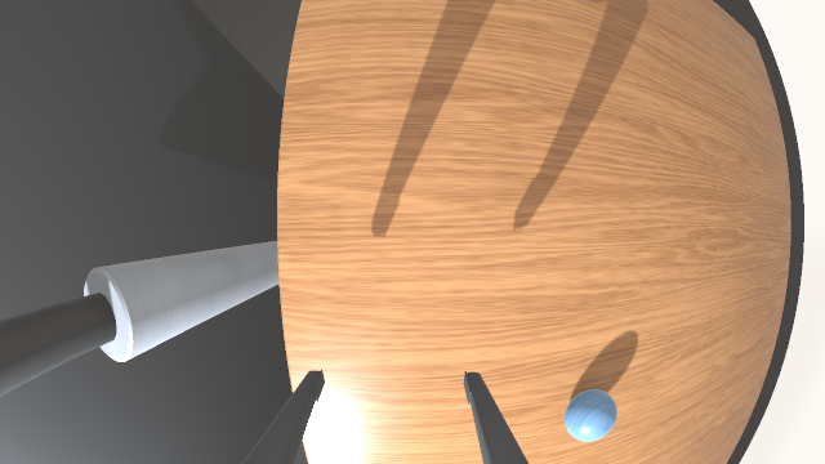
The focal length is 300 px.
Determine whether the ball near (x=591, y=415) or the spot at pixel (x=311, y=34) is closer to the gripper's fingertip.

the ball near (x=591, y=415)

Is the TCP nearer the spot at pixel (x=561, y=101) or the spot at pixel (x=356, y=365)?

the spot at pixel (x=356, y=365)

